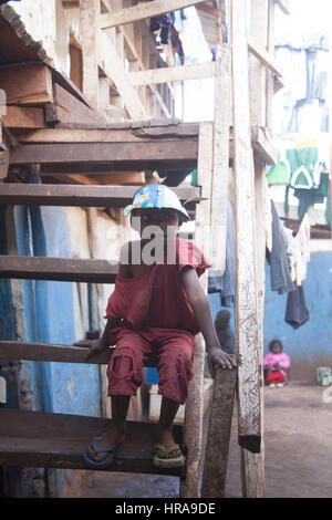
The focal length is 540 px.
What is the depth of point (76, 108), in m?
3.288
